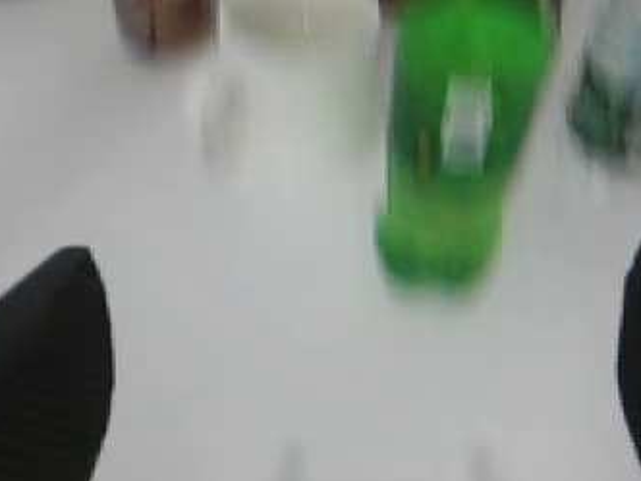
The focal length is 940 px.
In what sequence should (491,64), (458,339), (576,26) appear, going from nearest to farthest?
(491,64), (458,339), (576,26)

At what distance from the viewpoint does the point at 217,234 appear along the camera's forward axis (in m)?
0.452

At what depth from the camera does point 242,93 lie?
437 millimetres

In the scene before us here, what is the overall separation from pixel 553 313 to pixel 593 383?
0.116ft

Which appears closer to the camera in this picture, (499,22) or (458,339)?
(499,22)

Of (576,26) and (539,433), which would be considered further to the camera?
(576,26)

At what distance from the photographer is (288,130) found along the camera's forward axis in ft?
1.429

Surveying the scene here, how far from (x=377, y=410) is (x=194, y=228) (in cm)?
12.5

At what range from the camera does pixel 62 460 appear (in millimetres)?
110

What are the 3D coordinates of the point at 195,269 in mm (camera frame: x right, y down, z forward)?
(-56, 13, 440)

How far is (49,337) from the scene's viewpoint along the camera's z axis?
0.104 m

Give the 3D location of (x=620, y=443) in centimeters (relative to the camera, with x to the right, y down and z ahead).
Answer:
(12.1, 8.1, 38.8)

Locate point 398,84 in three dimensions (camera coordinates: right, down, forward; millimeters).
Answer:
(30, -60, 362)

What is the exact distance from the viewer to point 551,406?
0.398 m

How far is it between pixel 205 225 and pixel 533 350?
0.162 meters

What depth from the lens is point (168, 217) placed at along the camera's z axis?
0.459m

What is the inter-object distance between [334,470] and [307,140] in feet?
0.483

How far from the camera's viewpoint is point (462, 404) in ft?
1.310

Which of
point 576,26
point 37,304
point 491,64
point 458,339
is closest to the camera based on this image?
point 37,304

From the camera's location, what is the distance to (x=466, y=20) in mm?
331

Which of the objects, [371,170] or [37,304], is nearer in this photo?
[37,304]

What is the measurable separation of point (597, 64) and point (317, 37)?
0.146 meters

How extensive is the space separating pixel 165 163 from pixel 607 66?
22.3 cm
